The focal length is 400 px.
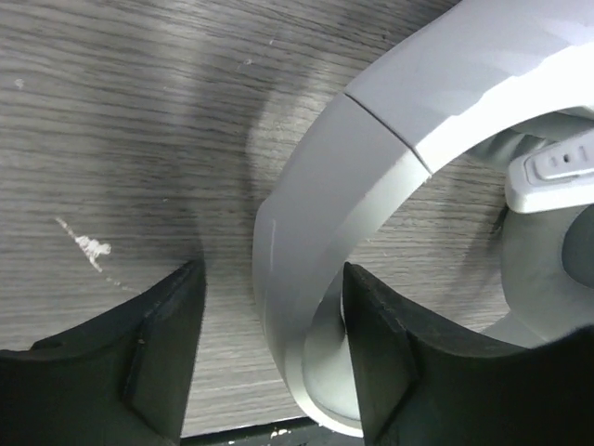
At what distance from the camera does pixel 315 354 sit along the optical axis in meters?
0.133

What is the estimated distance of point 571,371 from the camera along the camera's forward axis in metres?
0.040

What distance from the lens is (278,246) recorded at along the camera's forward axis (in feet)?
0.345

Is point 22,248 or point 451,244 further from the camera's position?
point 451,244

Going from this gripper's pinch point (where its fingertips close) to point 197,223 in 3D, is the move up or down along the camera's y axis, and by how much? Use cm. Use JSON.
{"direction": "up", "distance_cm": 1.9}

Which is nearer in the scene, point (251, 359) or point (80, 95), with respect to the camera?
point (80, 95)

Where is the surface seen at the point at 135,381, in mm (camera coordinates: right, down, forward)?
(-32, 31, 78)

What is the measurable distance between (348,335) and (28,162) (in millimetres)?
113

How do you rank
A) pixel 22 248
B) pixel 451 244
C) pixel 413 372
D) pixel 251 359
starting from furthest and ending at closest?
pixel 451 244 → pixel 251 359 → pixel 22 248 → pixel 413 372

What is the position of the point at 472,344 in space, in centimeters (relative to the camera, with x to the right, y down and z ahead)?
(3.2, 2.2, 7.5)

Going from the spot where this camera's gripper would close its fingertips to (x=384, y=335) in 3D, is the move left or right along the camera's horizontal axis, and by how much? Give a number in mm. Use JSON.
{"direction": "right", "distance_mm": 29}

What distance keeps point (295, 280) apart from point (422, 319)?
1.23 inches

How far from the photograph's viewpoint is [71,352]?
0.211 ft

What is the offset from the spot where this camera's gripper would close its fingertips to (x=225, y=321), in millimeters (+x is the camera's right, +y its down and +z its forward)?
(-20, 22, 16)

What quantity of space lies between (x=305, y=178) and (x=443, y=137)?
32mm

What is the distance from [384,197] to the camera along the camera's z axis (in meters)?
0.088

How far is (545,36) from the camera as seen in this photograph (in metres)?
0.082

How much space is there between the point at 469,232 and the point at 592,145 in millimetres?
123

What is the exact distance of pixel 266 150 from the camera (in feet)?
0.461

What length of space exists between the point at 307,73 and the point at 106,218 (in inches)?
3.23

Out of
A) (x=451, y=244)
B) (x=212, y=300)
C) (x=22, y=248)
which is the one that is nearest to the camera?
(x=22, y=248)

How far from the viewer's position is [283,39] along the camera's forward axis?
12.7cm

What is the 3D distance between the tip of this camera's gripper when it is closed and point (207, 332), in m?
0.041

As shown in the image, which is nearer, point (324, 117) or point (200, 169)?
point (324, 117)

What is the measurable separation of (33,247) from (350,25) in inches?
4.93

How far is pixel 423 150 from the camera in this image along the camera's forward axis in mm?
84

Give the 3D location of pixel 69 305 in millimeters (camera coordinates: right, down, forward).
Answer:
(-79, 28, 134)
